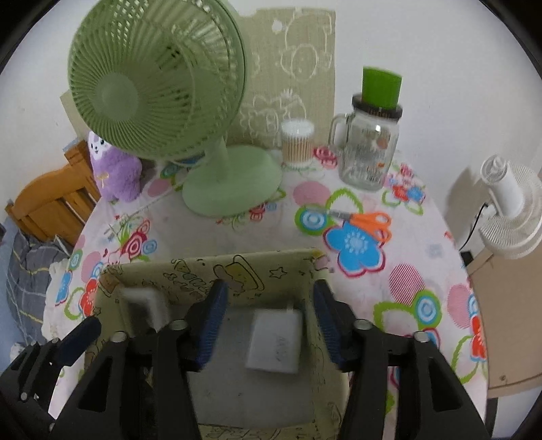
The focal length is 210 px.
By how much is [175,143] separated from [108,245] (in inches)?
10.17

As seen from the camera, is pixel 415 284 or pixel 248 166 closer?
pixel 415 284

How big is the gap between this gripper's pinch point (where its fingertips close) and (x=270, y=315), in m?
0.06

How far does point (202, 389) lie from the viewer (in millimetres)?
160

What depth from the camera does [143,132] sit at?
0.15 meters

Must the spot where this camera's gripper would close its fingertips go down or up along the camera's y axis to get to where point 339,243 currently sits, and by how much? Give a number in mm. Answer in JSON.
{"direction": "up", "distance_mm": 22}

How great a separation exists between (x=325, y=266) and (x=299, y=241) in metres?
0.13

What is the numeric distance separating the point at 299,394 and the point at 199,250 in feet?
0.71

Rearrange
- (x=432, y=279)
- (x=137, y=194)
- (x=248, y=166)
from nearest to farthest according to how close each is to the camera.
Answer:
(x=432, y=279) < (x=248, y=166) < (x=137, y=194)

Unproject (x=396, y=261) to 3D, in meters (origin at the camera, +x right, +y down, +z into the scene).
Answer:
(0.164, 0.038, 0.232)

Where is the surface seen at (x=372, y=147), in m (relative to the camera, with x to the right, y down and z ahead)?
(0.142, -0.116, 0.246)

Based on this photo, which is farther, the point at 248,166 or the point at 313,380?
the point at 248,166

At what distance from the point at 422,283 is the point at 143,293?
315 millimetres

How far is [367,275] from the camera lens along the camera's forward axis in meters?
0.23

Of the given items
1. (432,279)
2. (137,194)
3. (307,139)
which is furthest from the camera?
(137,194)

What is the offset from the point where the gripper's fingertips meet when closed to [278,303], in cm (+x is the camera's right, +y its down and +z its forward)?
(0.8, 3.4, 6.7)

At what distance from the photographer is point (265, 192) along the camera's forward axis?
0.32m

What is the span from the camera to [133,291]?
163mm

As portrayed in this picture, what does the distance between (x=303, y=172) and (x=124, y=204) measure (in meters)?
0.37

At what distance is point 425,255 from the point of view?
0.23m

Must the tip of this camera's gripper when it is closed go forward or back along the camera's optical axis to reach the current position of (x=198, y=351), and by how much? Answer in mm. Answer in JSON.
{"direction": "back", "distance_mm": 66}

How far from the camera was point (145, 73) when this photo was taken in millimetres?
102

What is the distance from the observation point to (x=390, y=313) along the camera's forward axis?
0.639ft

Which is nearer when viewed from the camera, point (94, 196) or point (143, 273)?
point (143, 273)

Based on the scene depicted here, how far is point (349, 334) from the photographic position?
0.224ft

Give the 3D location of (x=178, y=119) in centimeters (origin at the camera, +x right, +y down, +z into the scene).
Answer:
(-7.9, -9.7, 14.9)

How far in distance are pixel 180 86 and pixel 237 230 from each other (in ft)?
0.66
